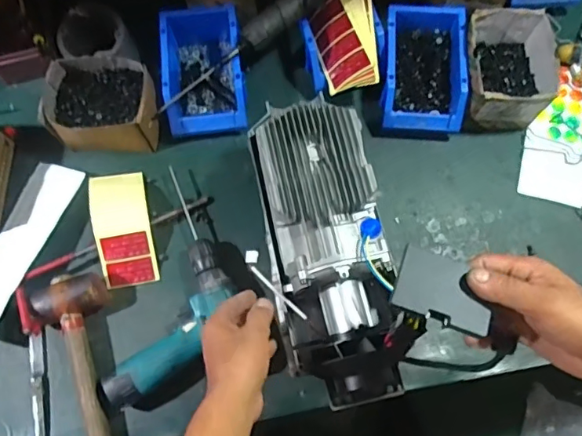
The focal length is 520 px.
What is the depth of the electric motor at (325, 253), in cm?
60.2
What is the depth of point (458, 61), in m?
0.748
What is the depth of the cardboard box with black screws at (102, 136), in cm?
76.6
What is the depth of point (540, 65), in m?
0.724
